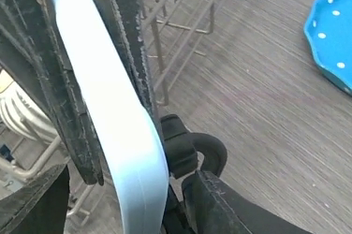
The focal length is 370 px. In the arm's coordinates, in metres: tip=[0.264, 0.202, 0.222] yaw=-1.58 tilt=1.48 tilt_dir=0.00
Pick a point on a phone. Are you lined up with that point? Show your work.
Phone: pixel (116, 143)
Spot straight below the gripper: (129, 177)
Error right in the picture ≈ 0.008 m (measured parallel to the ground, though from here the point appears left of the landing spot)
Error up in the picture ≈ -0.026 m (measured parallel to the ground, though from here the point appears above the landing spot)
Picture right, in the arm's axes = (cos(yaw), sin(yaw)) = (cos(-1.58), sin(-1.58)) = (-0.009, -1.000)
Picture up, in the arm's axes = (-sin(yaw), cos(yaw)) = (1.000, -0.009)
Move = error right × picture right + error up × picture up = 0.008 × (-0.009, -1.000) + (-0.026) × (1.000, -0.009) = (-0.026, -0.008) m
New position = tip + move = (0.264, 0.202) + (-0.026, -0.008) = (0.238, 0.194) m
Distance to move = √((-0.026)² + (-0.008)²) = 0.027 m
Lined up (within 0.02 m)? 0.027 ≥ 0.02, so no
